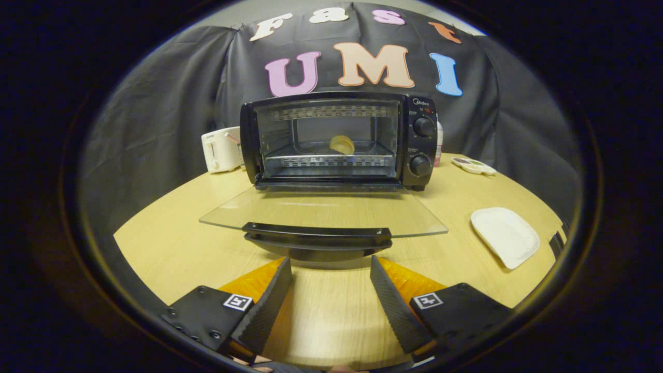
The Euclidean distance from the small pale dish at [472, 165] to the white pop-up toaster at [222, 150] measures 83.8 centimeters.
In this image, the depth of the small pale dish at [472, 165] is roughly 44.3 centimeters.
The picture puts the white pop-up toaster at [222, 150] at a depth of 43.2 centimeters.
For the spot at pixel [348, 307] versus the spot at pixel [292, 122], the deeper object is the spot at pixel [292, 122].
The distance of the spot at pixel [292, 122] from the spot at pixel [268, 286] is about 45.5 centimeters.
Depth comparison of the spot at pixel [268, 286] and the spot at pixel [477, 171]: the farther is the spot at pixel [477, 171].
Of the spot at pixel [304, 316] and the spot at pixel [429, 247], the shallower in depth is the spot at pixel [304, 316].
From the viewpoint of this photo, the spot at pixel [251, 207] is 27.4 centimeters away.
